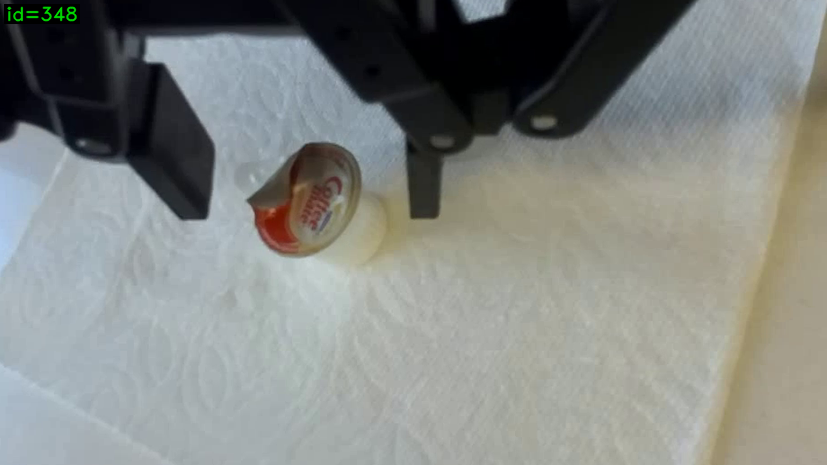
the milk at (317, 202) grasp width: 30 millimeters.
